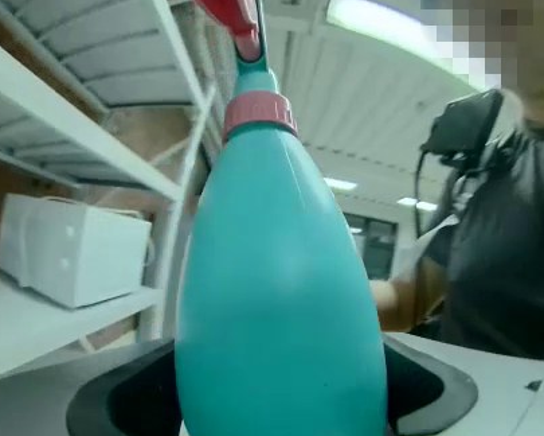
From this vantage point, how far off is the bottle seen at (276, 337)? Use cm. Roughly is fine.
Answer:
Somewhere near 6 centimeters.
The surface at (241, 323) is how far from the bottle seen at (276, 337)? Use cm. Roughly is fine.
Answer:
Roughly 1 centimeter in a straight line.
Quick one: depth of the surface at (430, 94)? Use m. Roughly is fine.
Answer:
The surface at (430, 94) sits about 1.53 meters away.
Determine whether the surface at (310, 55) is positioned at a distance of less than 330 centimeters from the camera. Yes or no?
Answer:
yes
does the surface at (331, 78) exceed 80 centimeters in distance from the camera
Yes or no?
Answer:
yes
